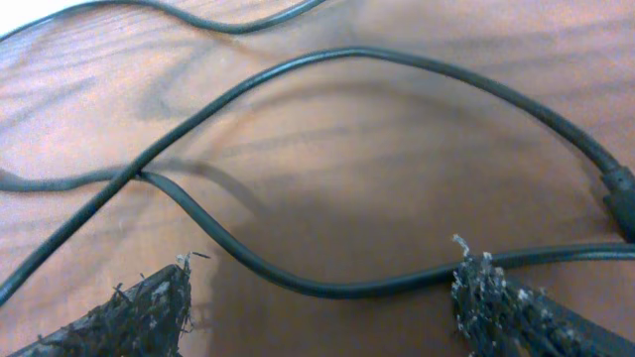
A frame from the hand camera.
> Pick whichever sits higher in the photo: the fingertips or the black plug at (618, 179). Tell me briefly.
The black plug at (618, 179) is higher in the photo.
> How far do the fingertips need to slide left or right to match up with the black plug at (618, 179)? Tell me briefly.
Looks like 9.5 centimeters right.
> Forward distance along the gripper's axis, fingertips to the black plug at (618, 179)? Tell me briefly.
The black plug at (618, 179): 1.9 centimeters.
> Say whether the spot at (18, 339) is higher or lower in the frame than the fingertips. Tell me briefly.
The spot at (18, 339) is lower in the frame.
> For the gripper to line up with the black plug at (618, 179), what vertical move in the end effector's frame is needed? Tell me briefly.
Around 2.9 centimeters up, I think.
